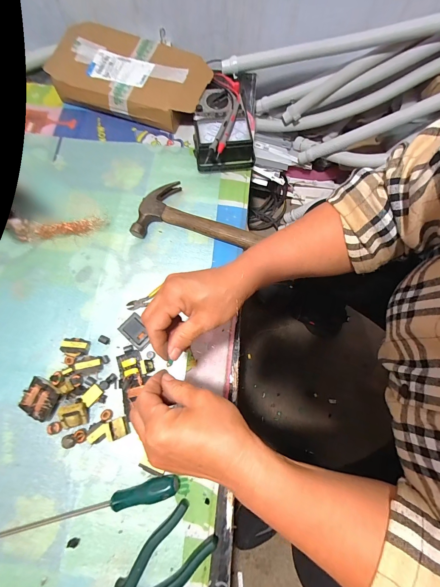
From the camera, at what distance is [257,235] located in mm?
511

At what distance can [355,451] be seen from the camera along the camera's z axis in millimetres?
665

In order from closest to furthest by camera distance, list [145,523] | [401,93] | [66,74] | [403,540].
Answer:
1. [403,540]
2. [145,523]
3. [66,74]
4. [401,93]

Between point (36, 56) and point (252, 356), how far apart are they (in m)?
0.92

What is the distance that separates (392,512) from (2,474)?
516 mm

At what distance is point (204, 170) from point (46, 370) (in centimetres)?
46.5

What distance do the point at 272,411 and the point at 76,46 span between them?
944 millimetres

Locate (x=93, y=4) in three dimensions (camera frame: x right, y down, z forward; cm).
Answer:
(-27.8, -63.7, 61.0)

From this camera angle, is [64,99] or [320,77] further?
[320,77]

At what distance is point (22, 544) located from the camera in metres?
0.39

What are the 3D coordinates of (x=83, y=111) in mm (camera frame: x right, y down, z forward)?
(-301, -403, 613)

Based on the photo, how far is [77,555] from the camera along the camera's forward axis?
0.39m

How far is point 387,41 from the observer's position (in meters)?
0.59

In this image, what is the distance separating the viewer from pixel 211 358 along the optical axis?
1.547ft

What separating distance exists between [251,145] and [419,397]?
506 mm

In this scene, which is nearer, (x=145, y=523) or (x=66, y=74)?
(x=145, y=523)

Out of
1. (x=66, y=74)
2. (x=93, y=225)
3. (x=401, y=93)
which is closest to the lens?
(x=93, y=225)

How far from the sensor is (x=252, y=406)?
715 mm

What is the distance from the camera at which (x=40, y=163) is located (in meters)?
0.57

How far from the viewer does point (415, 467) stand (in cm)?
23.0

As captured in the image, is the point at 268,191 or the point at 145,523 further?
the point at 268,191

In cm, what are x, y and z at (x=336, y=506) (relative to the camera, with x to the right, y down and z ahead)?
(9.1, 16.7, 21.8)
